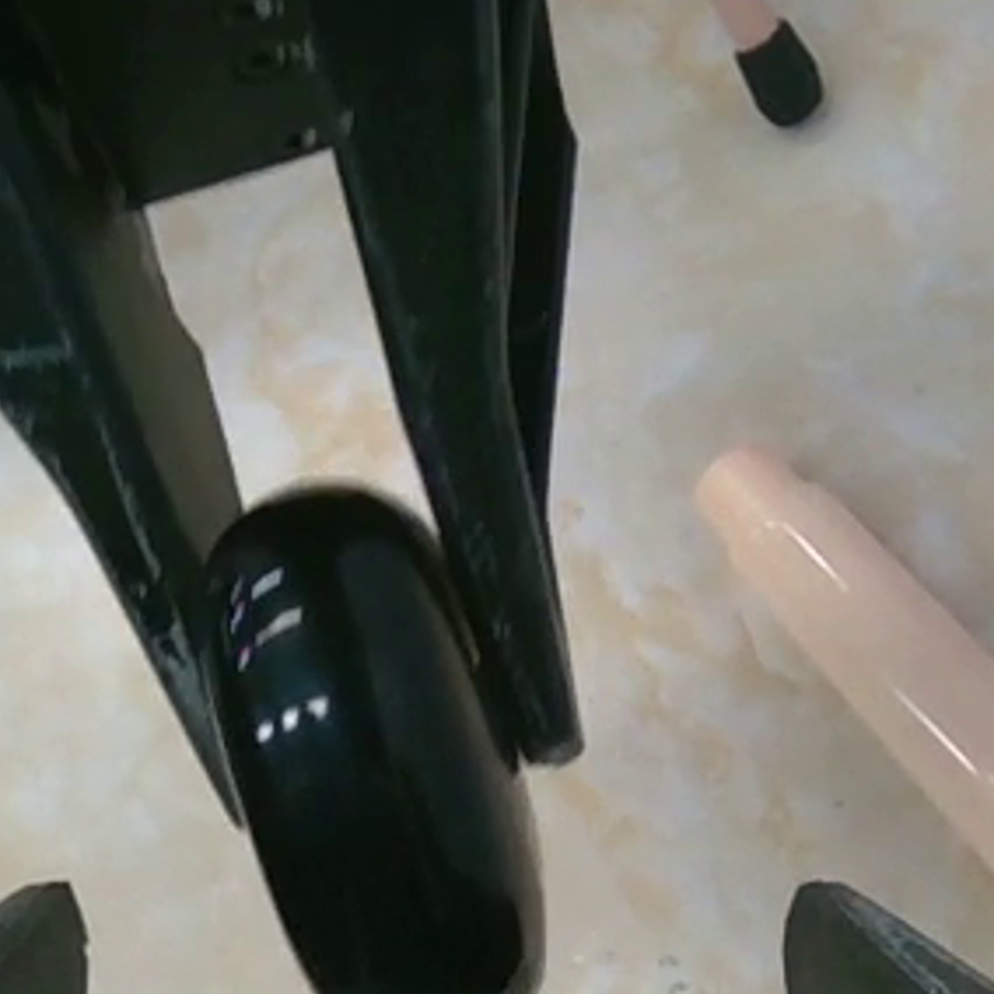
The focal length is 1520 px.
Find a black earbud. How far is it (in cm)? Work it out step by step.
Location: (386, 824)
Edges: (247, 819), (494, 731)
Size in the image = √((494 − 247)² + (819 − 731)²) = 262 px
Actual size ≈ 2.3 cm
Depth = focal length × actual size / size in the image = 1520 × 2.3 / 262 = 13.3 cm
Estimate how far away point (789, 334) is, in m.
0.423
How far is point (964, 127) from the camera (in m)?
0.428
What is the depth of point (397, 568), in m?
0.132
